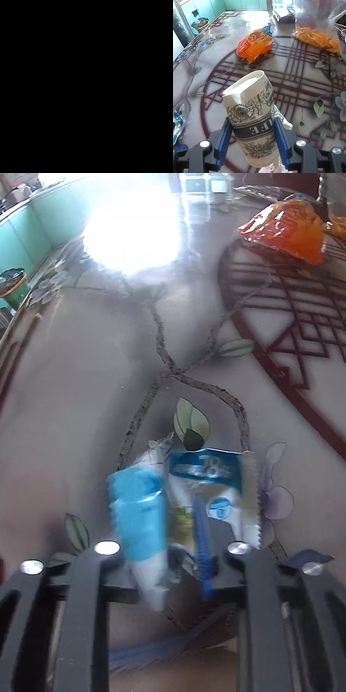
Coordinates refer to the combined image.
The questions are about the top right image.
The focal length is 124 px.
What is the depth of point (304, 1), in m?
0.296
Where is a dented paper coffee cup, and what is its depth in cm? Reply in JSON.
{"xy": [252, 115], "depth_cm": 10.5}
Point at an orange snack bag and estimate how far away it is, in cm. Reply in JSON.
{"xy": [252, 46], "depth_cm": 31.9}
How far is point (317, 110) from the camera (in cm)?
23.7
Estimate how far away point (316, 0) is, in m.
0.274
